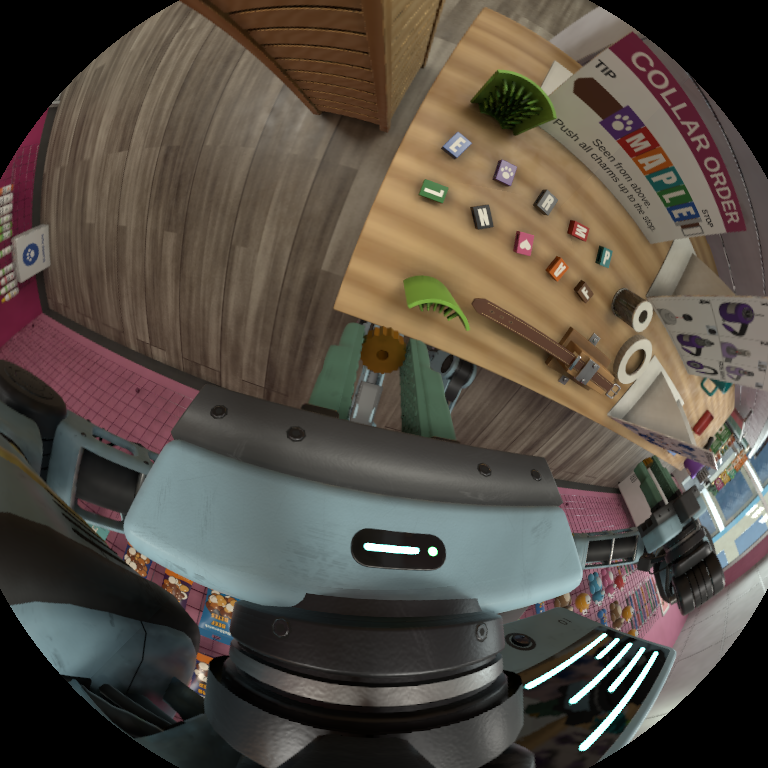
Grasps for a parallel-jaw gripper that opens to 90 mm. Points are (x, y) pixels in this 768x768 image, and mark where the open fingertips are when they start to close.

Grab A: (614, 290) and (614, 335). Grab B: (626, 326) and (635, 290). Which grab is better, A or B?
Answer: B

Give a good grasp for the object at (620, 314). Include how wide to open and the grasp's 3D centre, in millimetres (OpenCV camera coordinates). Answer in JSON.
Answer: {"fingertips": [[622, 327], [639, 289]], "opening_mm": 76, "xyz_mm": [415, -126, 288]}

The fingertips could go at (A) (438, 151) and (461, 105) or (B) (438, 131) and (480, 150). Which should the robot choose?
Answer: B

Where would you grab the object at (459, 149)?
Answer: [[441, 135], [469, 158]]

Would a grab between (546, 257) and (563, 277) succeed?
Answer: Yes

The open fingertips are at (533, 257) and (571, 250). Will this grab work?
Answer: No

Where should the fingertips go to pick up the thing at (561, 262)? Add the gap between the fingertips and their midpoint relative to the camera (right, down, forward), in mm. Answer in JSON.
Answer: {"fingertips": [[535, 272], [573, 263]], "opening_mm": 69, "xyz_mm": [245, -167, 295]}

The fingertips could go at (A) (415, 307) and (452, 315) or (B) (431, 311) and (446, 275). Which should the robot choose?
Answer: B

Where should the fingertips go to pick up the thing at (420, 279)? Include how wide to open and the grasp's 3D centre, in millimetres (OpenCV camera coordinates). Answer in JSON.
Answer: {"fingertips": [[436, 305], [447, 283]], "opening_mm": 27, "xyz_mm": [63, -98, 270]}

